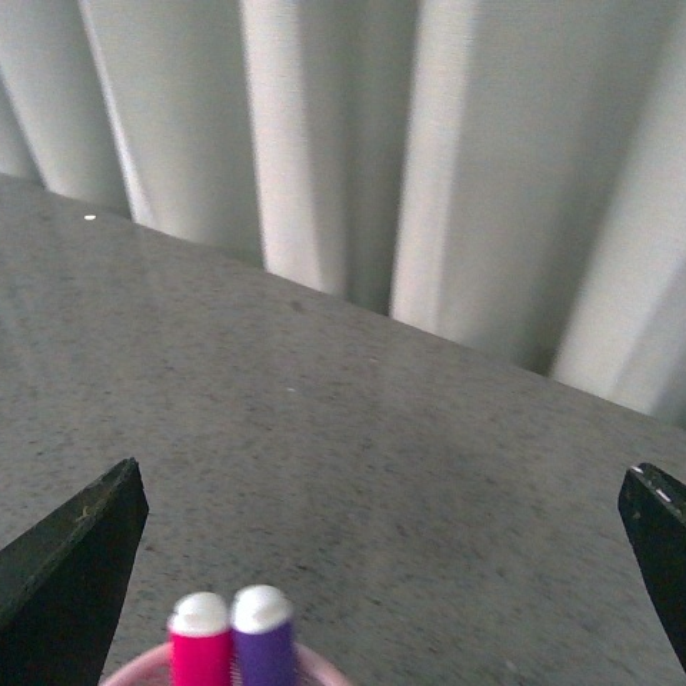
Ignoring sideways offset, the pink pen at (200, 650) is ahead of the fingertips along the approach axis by 0.7 centimeters.
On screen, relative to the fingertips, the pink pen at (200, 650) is lower.
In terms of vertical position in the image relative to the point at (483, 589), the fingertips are further up.
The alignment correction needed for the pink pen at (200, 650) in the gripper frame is 3.8 centimeters left and 6.3 centimeters down.
